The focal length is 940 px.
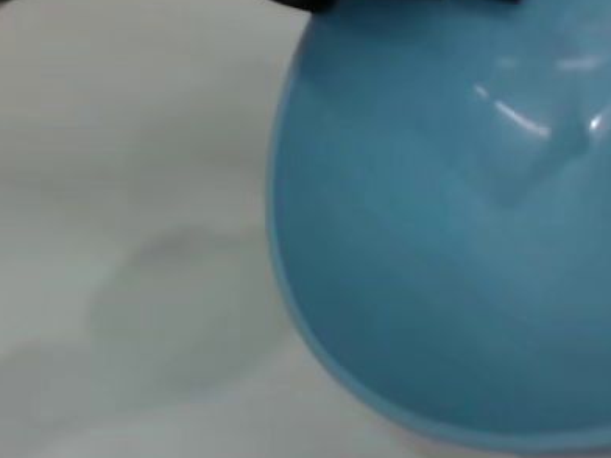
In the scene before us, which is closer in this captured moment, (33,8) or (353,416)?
(353,416)

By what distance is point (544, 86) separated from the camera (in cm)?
22.9

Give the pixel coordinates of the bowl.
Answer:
(522, 215)

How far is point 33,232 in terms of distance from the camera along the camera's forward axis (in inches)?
17.08

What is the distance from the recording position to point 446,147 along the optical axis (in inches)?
9.22

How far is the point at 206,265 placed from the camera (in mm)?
373

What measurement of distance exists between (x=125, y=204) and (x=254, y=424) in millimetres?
157

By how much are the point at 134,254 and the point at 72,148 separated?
110 millimetres

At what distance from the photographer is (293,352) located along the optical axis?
1.057 feet

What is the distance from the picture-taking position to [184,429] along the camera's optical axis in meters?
0.312

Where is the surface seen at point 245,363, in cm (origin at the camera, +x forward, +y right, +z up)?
(32.5, -2.1, -4.7)

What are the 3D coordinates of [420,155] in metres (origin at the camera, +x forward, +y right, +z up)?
(0.234, 0.028, 0.018)

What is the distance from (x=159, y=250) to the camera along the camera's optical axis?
0.391 m

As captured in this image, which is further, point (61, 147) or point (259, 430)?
point (61, 147)

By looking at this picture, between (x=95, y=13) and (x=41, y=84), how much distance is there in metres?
0.077

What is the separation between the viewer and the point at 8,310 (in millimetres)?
397

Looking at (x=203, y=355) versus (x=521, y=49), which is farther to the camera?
(x=203, y=355)

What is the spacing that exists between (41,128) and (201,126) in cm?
10.7
